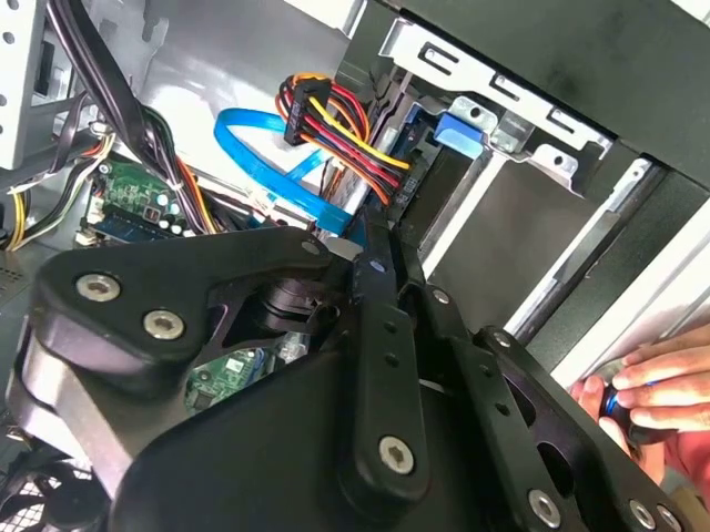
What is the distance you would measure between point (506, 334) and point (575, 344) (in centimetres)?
6.6

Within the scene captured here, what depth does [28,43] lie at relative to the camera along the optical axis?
135mm

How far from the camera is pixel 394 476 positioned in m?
0.062

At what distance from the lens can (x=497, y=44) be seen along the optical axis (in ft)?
0.415

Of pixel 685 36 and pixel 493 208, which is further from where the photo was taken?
pixel 493 208

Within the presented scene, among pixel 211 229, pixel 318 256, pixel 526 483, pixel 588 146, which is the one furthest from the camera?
pixel 211 229

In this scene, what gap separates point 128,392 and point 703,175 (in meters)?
0.177

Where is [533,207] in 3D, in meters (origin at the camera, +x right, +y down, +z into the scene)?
(0.096, -0.029, 0.233)

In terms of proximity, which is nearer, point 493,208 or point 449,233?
point 449,233

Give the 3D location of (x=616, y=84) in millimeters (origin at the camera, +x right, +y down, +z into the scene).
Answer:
(79, -54, 131)

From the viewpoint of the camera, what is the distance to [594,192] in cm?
15.0

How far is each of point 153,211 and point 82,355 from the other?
0.264 m

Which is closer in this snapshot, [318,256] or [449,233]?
[318,256]

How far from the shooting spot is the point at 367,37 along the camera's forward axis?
0.425 ft

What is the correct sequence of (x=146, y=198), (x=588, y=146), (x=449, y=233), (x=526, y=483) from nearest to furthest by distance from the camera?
(x=526, y=483) < (x=588, y=146) < (x=449, y=233) < (x=146, y=198)

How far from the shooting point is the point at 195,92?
0.295 meters

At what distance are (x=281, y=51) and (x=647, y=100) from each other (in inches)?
8.78

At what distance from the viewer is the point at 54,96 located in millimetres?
282

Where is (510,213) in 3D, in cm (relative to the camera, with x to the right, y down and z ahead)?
(9.3, -2.9, 25.8)

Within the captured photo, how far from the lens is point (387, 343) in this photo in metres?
0.089

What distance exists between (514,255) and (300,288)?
156mm

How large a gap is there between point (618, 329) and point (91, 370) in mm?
425

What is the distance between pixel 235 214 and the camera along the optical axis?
0.272 meters
